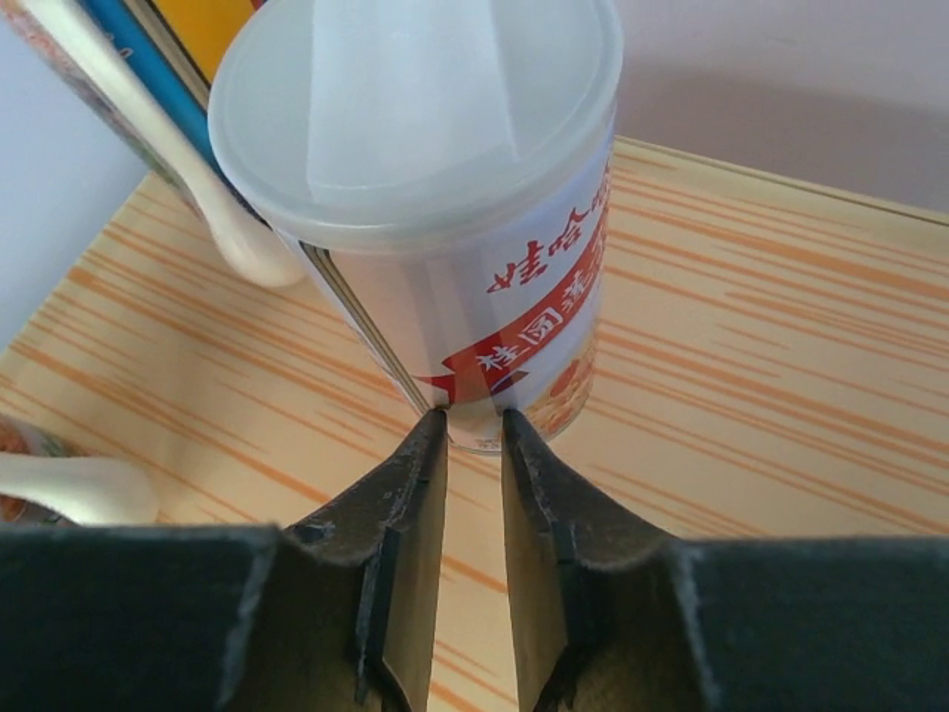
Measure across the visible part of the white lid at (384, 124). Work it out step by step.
Real size ≈ 5.7 cm
Endpoints: (209, 124), (604, 124)
Size in pixels = 604 - 209 = 395 px
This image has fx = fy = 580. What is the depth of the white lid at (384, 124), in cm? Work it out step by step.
Depth = focal length · real size / size in pixels = 580 · 5.7 / 395 = 8.4 cm
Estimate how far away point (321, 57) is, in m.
0.084
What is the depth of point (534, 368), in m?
0.127
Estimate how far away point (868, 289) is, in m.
0.184
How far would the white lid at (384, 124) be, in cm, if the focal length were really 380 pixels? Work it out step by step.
Depth = focal length · real size / size in pixels = 380 · 5.7 / 395 = 5.5 cm
